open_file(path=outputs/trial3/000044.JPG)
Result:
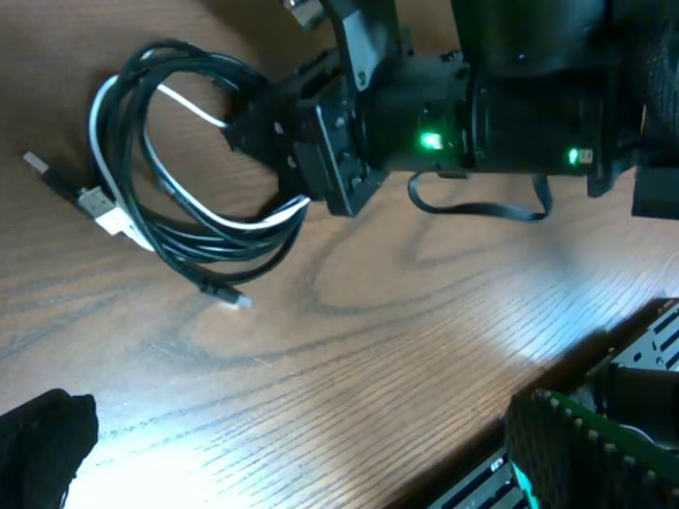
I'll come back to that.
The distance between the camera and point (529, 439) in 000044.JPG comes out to 3.9 inches.
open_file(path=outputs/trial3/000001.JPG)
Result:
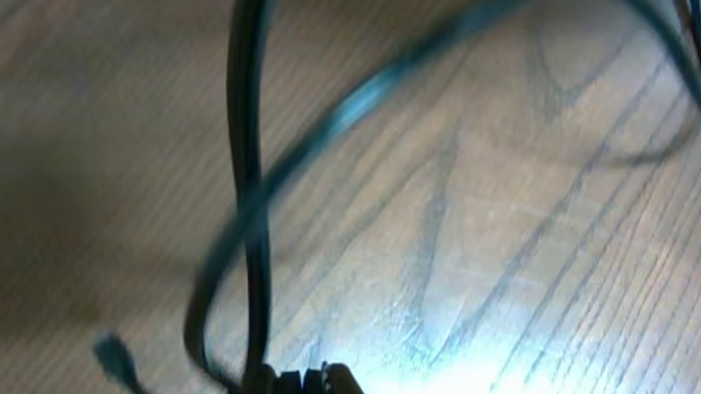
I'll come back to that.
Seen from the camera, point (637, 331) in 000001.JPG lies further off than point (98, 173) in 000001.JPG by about 1.5 inches.
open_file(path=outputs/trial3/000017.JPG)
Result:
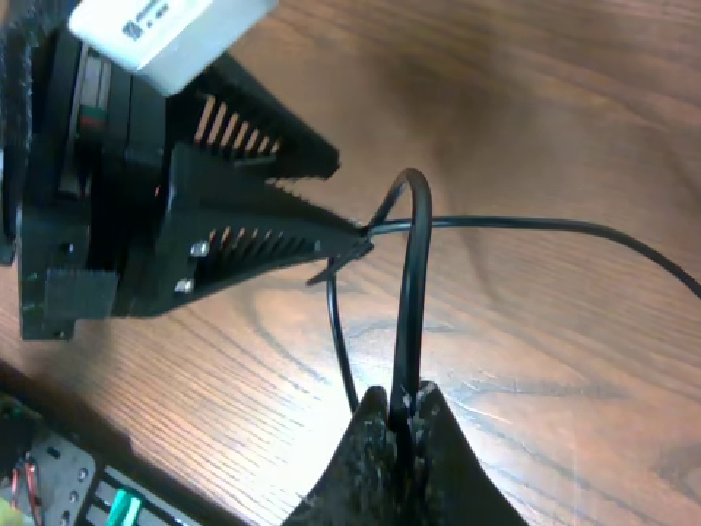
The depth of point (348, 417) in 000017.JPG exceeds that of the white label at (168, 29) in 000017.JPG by 9.8 inches.
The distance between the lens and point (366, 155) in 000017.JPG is 15.0 inches.
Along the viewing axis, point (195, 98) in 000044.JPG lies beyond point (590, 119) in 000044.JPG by 4.6 inches.
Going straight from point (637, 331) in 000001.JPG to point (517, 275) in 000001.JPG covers 2.5 inches.
